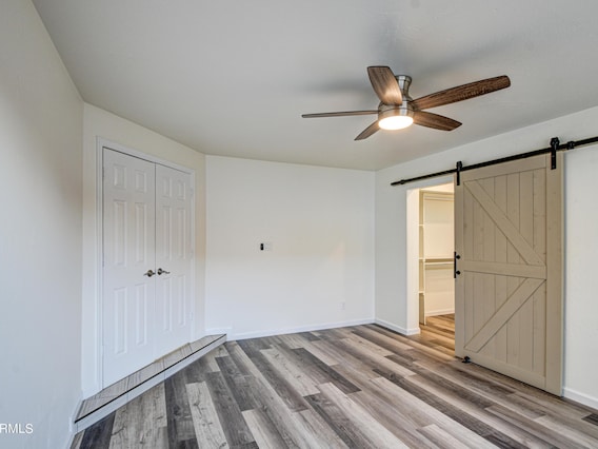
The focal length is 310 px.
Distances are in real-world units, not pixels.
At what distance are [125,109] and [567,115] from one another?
3.88 metres

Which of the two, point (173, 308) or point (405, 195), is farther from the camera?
point (405, 195)

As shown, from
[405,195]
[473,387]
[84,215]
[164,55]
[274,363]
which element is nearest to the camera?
[164,55]

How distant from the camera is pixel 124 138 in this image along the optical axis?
2.91 m

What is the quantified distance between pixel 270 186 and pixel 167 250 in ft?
5.65

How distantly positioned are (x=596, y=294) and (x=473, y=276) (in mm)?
1076

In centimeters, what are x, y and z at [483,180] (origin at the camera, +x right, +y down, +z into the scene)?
(204, -48, 346)

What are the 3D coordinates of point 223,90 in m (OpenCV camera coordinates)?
(-0.56, -0.99, 2.28)

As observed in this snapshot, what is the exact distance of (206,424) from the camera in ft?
7.76

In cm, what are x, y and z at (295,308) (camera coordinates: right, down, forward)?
(-6, 126, 466)

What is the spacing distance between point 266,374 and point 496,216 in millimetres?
2945

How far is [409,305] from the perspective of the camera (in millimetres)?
4523

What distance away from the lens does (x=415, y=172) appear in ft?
14.4

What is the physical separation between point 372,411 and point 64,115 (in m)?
3.19

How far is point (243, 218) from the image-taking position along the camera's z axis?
439cm

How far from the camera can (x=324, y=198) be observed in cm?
489

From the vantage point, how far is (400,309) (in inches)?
183

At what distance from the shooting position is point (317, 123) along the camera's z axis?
115 inches

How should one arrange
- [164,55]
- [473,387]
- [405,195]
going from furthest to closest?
[405,195], [473,387], [164,55]

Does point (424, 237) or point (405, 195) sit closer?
point (405, 195)

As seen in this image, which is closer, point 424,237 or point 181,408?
point 181,408

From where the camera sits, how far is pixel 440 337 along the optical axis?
445 centimetres

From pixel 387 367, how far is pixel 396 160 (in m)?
2.73
